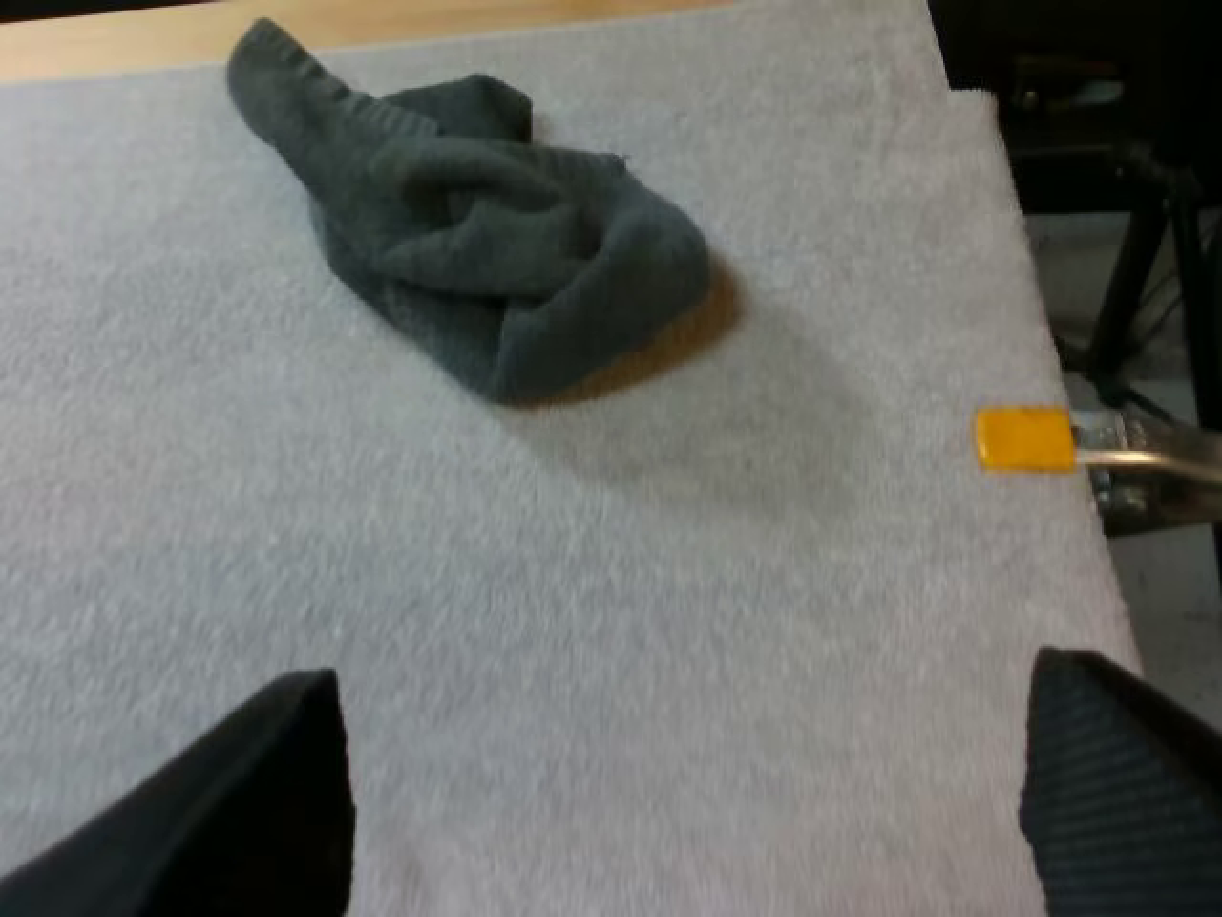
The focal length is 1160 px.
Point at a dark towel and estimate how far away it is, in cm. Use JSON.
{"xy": [524, 258], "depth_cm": 43.9}
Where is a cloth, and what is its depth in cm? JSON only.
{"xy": [680, 644], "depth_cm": 40.8}
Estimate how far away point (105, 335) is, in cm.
51.8
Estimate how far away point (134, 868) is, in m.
0.07
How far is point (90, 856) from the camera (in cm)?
7.5
